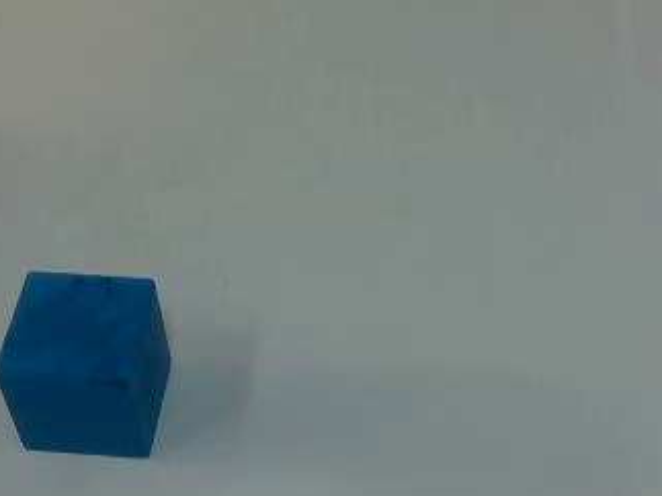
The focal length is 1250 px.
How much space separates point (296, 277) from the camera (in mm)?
530

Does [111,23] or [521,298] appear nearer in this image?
[521,298]

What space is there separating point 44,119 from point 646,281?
293 millimetres

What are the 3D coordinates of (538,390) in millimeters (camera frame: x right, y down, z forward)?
(80, 55, 483)

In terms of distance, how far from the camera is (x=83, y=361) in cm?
43.6

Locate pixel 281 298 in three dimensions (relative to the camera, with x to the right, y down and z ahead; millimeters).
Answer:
(-21, 21, 522)

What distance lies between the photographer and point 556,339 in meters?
0.501

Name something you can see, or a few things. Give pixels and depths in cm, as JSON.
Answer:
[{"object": "large blue block", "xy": [80, 365], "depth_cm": 43.5}]

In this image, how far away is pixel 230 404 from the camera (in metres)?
0.482

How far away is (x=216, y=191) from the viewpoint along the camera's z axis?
0.569m

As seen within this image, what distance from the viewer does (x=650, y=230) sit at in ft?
1.780

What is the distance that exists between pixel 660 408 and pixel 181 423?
183 millimetres

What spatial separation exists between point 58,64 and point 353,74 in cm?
14.9

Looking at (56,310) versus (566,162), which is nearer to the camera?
(56,310)

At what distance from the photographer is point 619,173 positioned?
56.9 cm

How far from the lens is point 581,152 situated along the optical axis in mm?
580

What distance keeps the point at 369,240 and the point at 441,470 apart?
12.4cm

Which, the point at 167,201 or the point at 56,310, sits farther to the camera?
the point at 167,201
